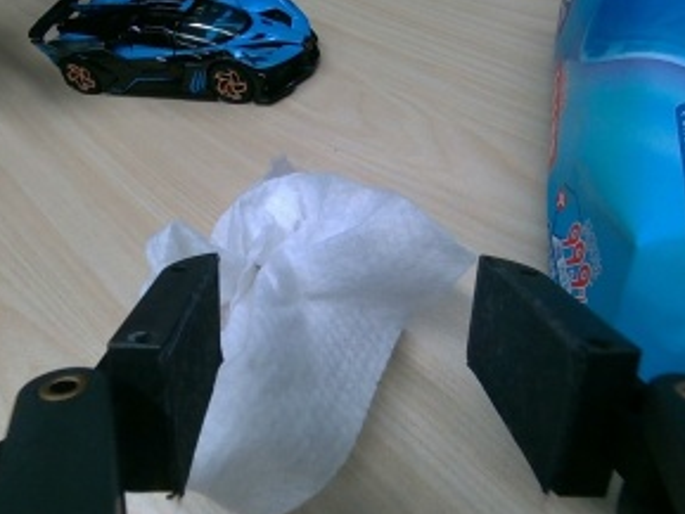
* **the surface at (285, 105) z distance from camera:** 247 mm
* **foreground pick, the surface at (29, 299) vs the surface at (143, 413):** The surface at (143, 413)
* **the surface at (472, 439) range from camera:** 145 mm
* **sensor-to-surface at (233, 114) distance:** 247 mm
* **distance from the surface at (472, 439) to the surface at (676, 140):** 88 mm
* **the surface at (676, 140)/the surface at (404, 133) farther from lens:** The surface at (404, 133)
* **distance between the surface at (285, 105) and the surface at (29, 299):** 142 mm
